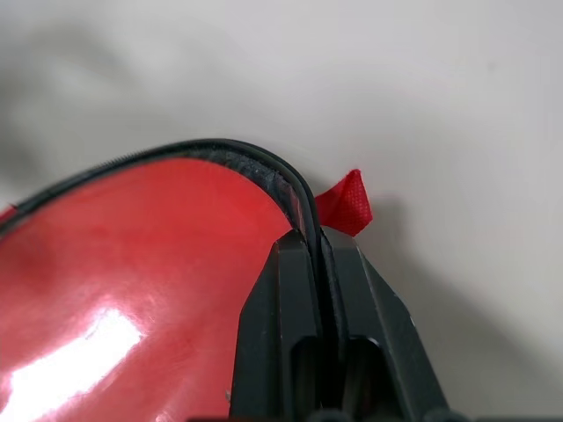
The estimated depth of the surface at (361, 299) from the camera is 66 millimetres.
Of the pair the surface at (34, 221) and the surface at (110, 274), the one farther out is the surface at (34, 221).
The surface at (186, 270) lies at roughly 120 millimetres from the camera.
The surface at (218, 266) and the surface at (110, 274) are 49 millimetres apart.
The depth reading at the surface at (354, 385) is 65 millimetres.
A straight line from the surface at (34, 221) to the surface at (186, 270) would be 100 millimetres long.
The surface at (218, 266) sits 116 millimetres from the camera.
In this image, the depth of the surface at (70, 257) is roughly 147 millimetres.
